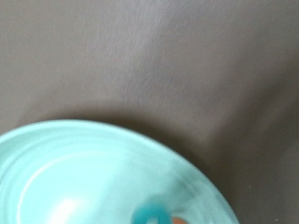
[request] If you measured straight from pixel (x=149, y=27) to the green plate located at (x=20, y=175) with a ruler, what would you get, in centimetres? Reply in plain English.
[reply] Around 12.7 cm.
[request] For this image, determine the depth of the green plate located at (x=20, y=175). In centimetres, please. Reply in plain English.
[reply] 19.2 cm from the camera.
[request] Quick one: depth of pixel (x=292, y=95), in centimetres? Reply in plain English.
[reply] About 15.3 cm.
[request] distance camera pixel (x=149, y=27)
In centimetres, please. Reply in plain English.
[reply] 16.1 cm, roughly.
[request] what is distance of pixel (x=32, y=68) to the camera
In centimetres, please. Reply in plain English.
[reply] I'd say 18.0 cm.
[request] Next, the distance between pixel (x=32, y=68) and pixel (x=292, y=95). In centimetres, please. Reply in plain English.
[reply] Roughly 15.2 cm in a straight line.
